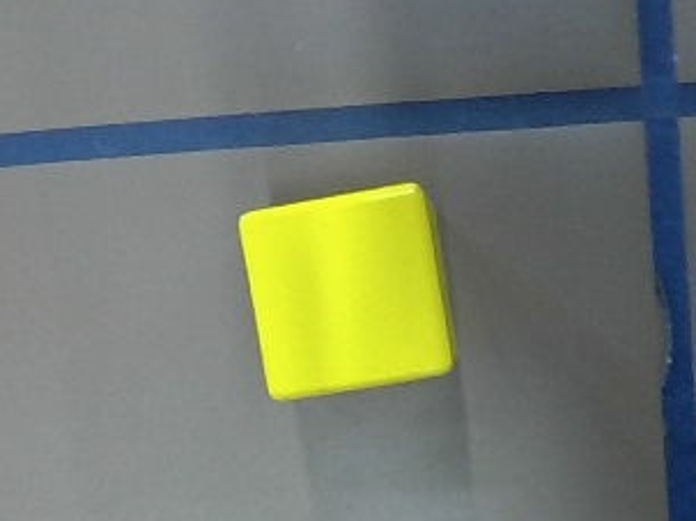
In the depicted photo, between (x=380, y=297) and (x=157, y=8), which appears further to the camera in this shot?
(x=157, y=8)

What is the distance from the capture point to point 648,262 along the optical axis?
31.3cm

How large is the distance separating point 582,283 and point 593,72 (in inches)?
2.45

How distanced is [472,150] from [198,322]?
9.8 cm

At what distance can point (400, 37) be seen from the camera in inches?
12.80

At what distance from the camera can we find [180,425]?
331mm

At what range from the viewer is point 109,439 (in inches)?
13.13

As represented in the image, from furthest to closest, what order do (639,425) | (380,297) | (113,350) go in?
(113,350) > (639,425) > (380,297)

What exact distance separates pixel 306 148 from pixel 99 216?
6.7cm

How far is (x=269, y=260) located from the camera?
0.914 ft

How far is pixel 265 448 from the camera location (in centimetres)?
32.7

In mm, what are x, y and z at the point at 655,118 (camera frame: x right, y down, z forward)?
(91, -42, 314)

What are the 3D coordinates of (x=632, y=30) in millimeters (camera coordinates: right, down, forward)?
(84, -67, 316)

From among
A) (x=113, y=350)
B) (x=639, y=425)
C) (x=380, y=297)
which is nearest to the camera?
(x=380, y=297)

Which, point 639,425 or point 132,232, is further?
point 132,232

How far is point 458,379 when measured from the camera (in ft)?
1.049

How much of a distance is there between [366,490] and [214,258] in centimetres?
8.5

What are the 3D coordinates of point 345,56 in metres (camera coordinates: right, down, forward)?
(0.000, -0.061, 0.327)

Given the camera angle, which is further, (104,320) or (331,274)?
(104,320)

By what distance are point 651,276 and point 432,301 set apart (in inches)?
3.12

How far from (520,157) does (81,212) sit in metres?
0.135

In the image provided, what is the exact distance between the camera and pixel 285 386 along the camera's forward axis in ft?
0.910

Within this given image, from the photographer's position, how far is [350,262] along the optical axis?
0.904 feet
